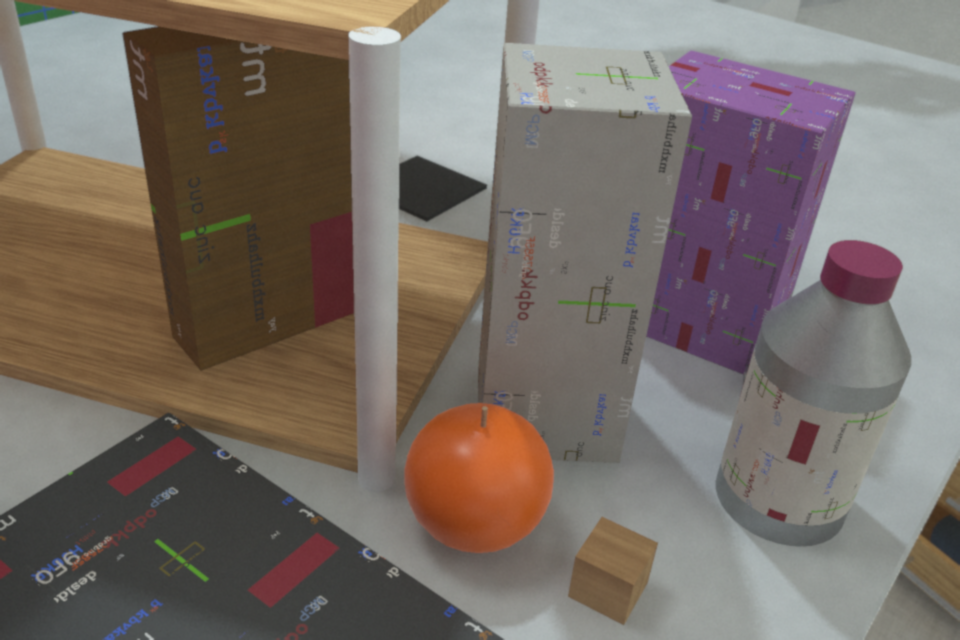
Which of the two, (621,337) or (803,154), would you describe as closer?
(621,337)

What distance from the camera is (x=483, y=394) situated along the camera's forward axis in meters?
0.46

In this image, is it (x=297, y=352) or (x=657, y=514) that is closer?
(x=657, y=514)

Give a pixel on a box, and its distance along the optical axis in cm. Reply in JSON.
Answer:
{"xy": [742, 202], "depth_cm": 49.7}

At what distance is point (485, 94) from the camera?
873 mm

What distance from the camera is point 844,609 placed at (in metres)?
0.42

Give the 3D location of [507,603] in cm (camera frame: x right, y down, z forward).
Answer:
(1.2, 12.5, 40.7)

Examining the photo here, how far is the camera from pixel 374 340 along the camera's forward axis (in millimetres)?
401

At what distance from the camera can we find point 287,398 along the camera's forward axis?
1.612 feet

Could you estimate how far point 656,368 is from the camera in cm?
54.9

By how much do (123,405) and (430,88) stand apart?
0.49 m

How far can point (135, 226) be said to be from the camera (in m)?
0.62

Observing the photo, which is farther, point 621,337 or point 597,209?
point 621,337

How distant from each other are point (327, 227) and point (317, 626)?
0.22 m

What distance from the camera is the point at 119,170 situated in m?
0.69

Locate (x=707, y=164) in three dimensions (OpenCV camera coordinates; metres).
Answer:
(0.122, -0.083, 0.497)

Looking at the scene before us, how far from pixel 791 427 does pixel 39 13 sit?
88.1 centimetres

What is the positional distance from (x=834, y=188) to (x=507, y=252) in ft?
1.49
